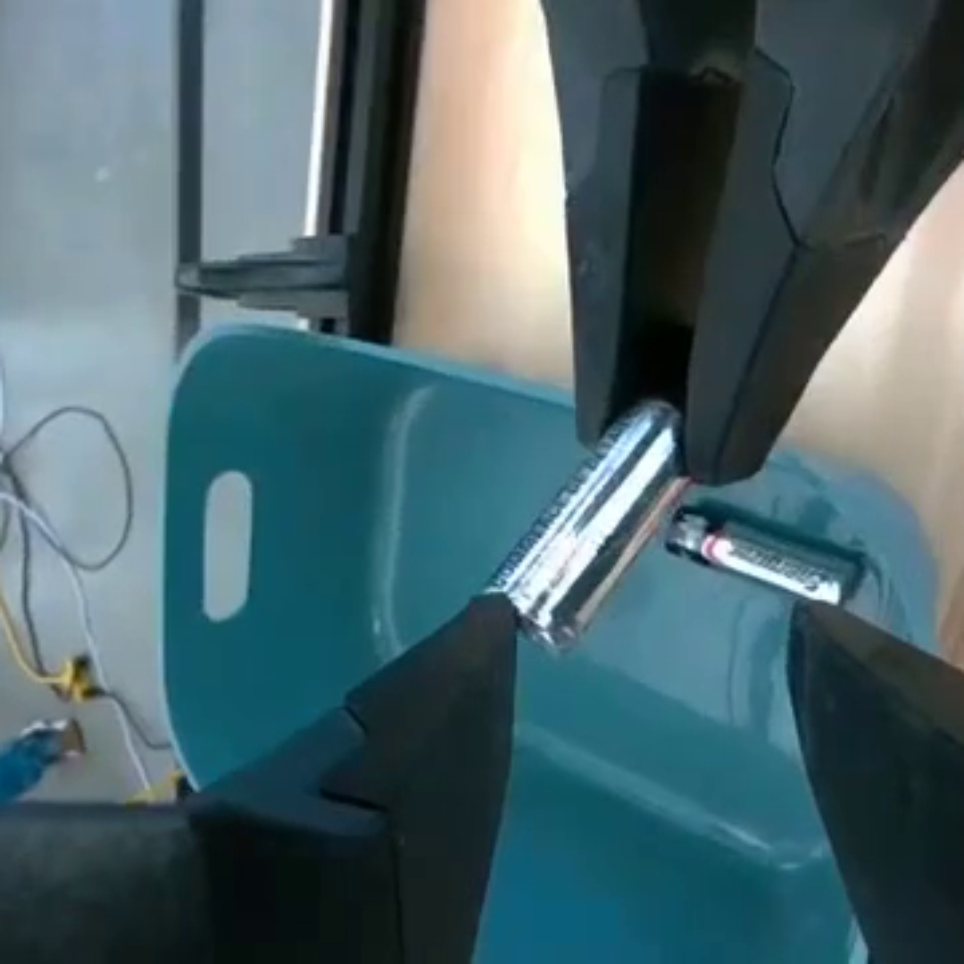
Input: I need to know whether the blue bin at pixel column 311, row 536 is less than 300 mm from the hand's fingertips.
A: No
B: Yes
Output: B
